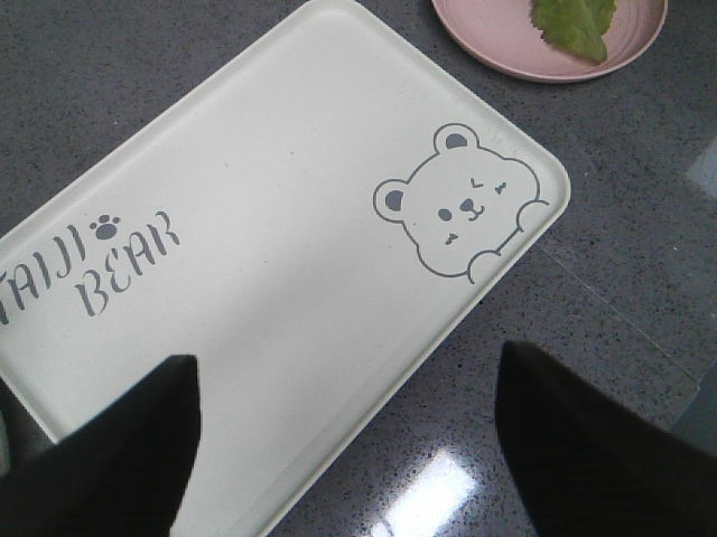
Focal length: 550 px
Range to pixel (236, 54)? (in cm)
46.3 centimeters.
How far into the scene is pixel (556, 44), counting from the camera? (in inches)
18.2 inches.
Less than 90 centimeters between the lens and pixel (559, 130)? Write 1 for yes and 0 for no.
1
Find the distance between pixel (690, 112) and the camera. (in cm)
44.9 centimeters.
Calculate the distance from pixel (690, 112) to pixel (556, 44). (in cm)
12.0 centimeters.
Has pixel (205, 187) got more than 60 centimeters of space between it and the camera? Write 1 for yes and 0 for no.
0
